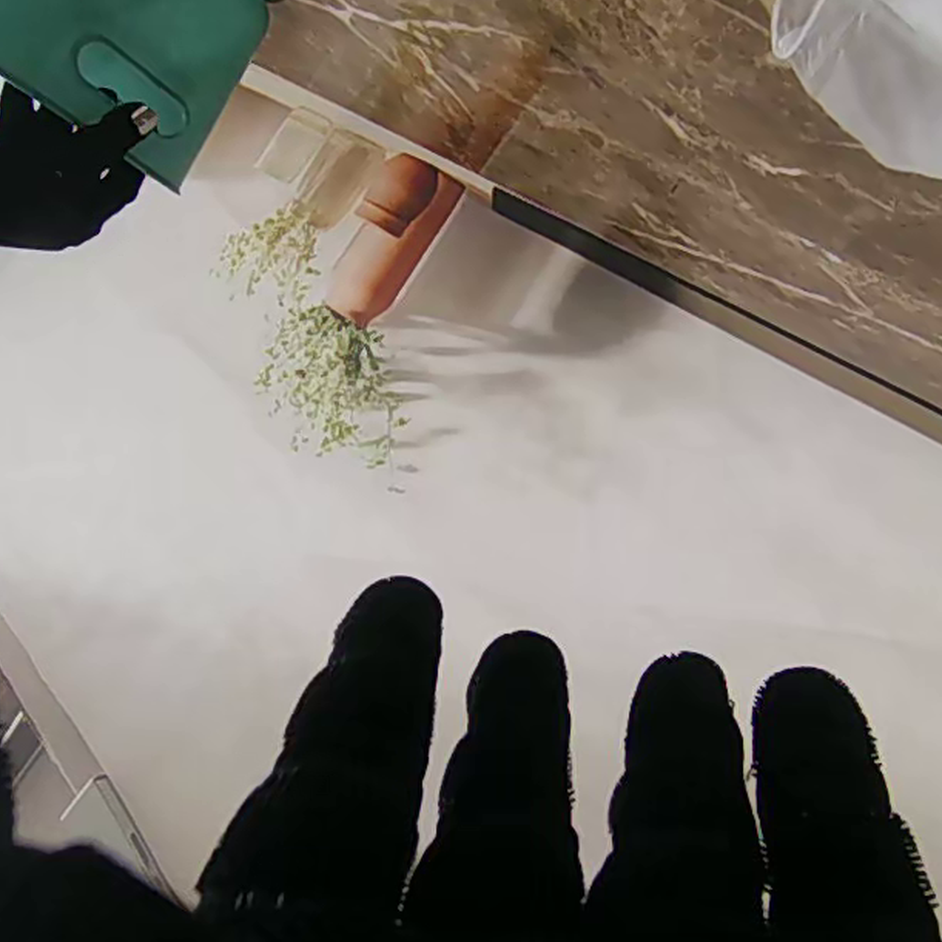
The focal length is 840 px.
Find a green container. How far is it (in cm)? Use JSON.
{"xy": [99, 2], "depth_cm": 50.3}
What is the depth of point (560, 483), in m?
0.653
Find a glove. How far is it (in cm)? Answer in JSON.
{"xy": [51, 179], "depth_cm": 49.4}
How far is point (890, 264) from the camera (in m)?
0.351
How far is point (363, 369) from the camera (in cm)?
75.4
